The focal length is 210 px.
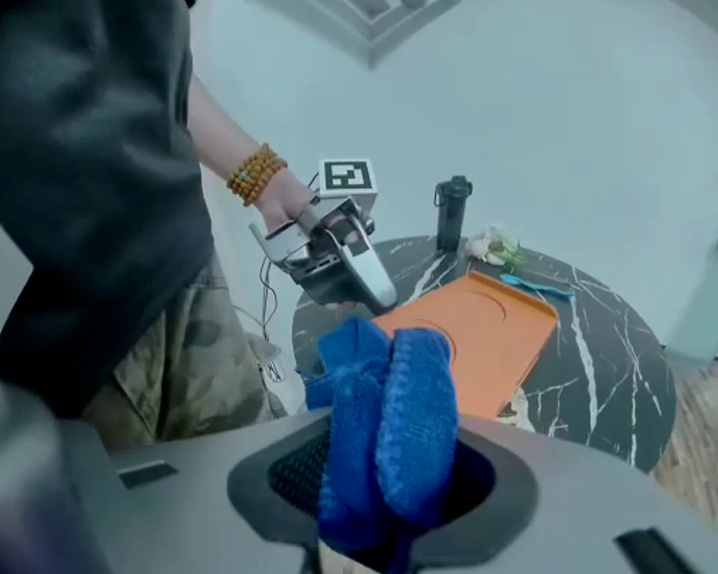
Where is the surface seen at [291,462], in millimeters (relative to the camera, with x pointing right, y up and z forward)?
(-26, -61, 60)

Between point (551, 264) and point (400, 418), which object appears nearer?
point (400, 418)

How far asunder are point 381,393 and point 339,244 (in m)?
0.18

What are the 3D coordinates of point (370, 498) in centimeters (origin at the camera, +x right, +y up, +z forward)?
(0.2, -7.8, 5.8)

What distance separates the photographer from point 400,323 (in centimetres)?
21.8

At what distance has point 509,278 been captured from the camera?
41.5 centimetres

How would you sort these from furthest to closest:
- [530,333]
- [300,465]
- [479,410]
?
[530,333] > [479,410] > [300,465]

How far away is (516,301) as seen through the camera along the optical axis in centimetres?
23.6

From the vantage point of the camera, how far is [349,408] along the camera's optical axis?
7.7 cm

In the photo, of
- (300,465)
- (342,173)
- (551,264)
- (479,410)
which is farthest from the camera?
(551,264)

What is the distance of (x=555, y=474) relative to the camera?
3.1cm

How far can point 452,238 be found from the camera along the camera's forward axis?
0.60 metres

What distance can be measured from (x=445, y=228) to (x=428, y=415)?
613 millimetres

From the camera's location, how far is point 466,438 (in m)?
0.06

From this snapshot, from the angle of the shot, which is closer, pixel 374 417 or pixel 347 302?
pixel 374 417

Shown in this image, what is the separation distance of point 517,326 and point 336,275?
0.23 meters

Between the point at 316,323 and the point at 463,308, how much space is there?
0.23 meters

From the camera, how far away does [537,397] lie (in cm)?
17.9

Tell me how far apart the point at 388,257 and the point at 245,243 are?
46.9 cm

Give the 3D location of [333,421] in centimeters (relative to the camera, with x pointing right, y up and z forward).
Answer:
(-1.2, -5.4, 7.7)

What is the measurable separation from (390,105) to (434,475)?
1269 millimetres

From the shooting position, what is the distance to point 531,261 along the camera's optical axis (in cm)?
52.6

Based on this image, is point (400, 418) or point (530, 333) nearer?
point (400, 418)
